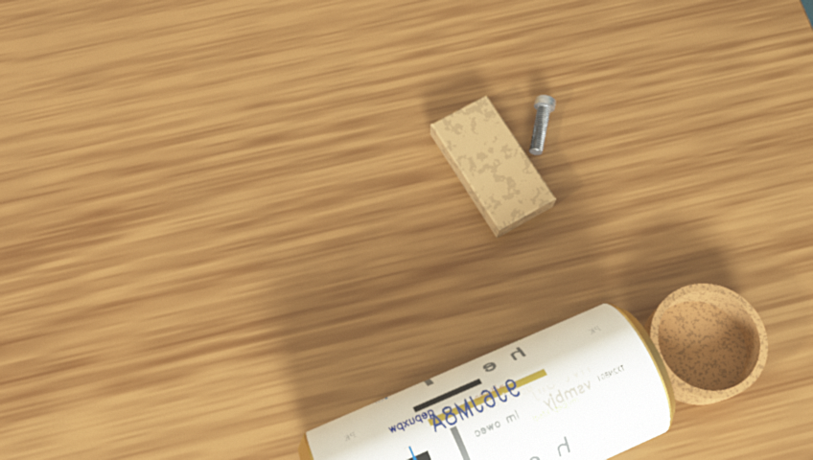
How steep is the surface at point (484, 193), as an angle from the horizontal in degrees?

approximately 1°

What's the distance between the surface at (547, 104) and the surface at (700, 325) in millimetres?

approximately 116 mm

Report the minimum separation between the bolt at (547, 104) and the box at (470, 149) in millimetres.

approximately 4 mm

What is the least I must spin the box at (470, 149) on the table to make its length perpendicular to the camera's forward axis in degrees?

approximately 60°

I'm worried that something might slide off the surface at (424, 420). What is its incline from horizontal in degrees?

approximately 24°

